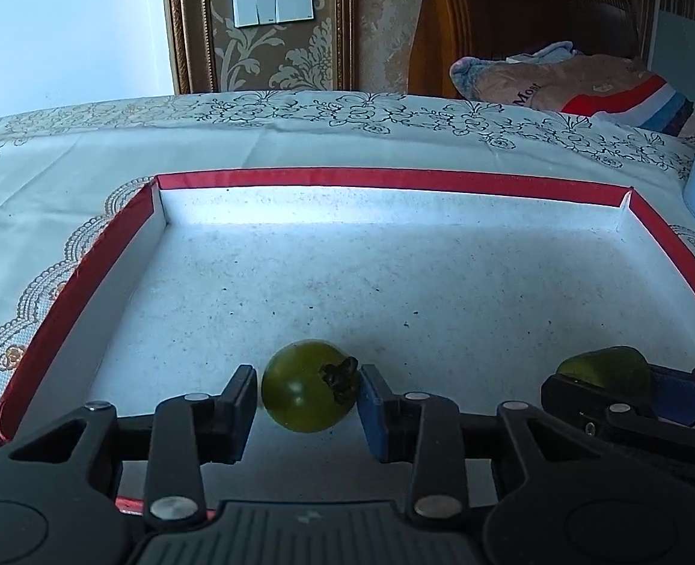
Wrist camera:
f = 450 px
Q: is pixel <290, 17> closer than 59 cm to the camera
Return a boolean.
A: False
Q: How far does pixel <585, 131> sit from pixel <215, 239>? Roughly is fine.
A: 45 cm.
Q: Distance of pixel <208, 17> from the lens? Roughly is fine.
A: 68 cm.
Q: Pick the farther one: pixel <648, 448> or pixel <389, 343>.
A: Pixel <389, 343>.
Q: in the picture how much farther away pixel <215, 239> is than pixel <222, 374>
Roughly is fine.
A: 7 cm.
